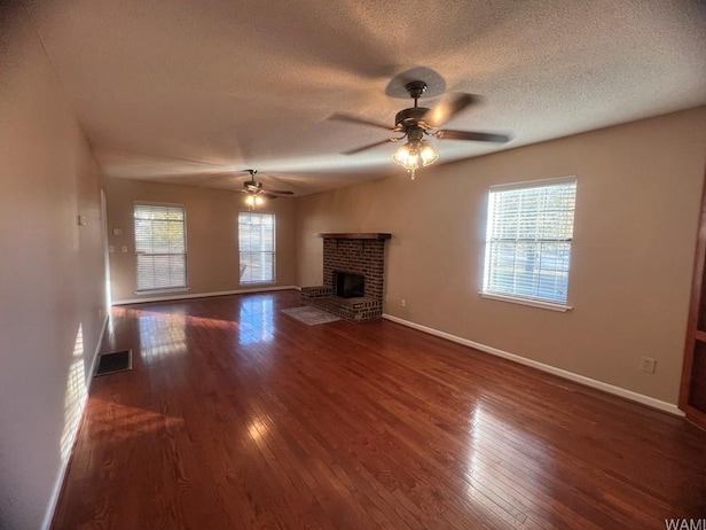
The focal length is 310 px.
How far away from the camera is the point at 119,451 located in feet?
6.46

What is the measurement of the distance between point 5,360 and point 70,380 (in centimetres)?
118

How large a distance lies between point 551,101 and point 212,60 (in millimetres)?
2319

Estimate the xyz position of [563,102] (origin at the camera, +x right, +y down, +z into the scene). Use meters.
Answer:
(1.56, -1.21, 2.26)

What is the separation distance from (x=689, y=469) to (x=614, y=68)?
2.47 metres

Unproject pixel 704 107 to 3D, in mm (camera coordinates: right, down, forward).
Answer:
(2619, -1174, 2250)

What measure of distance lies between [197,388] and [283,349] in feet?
3.69

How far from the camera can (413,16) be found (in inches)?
55.4

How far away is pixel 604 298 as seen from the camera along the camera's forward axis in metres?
2.80

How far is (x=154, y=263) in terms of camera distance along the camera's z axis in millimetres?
6244

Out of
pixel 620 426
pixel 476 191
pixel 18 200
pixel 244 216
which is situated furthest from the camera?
pixel 244 216

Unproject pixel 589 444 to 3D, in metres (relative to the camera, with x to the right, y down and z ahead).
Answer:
(1.62, 1.23, 2.07)

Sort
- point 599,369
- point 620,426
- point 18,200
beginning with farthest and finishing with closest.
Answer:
point 599,369, point 620,426, point 18,200

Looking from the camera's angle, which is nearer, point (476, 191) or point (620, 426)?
point (620, 426)

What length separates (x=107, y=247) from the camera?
558 cm

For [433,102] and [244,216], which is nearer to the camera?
[433,102]

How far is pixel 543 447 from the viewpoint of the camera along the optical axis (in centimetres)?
204

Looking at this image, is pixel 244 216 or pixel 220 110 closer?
pixel 220 110

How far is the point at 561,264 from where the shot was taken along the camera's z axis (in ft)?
10.2

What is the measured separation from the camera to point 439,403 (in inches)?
102

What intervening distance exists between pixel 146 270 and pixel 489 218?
249 inches

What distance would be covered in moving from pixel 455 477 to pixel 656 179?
9.21 ft

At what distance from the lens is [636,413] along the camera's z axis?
8.03 feet
